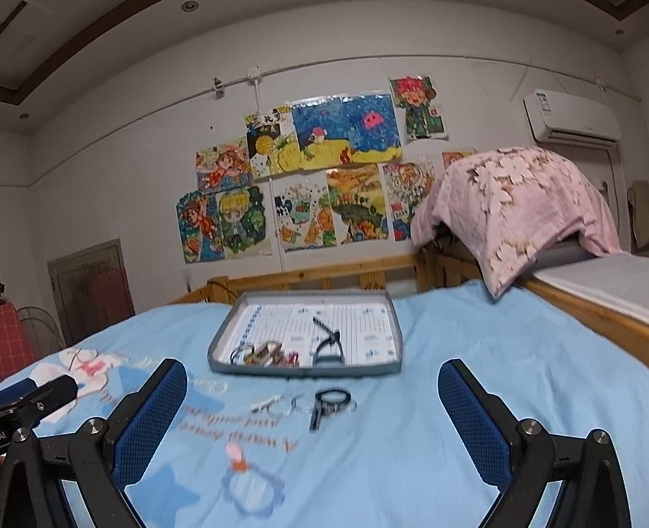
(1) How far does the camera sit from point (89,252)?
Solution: About 1574 millimetres
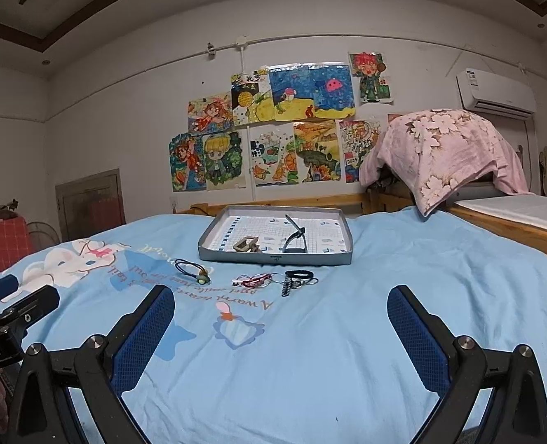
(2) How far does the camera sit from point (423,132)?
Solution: About 697 millimetres
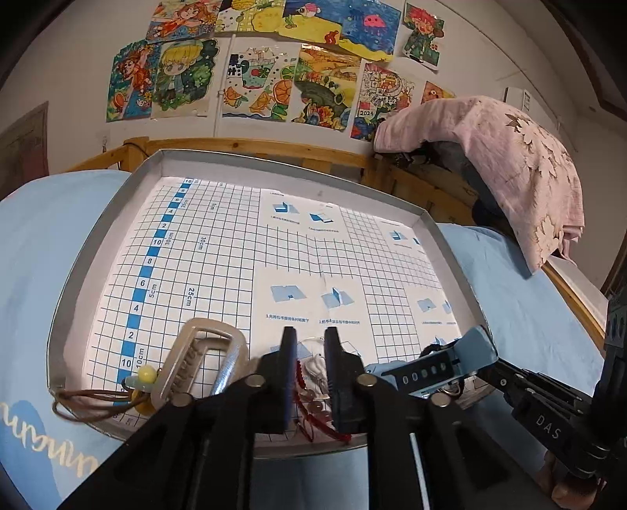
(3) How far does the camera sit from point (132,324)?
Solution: About 127 millimetres
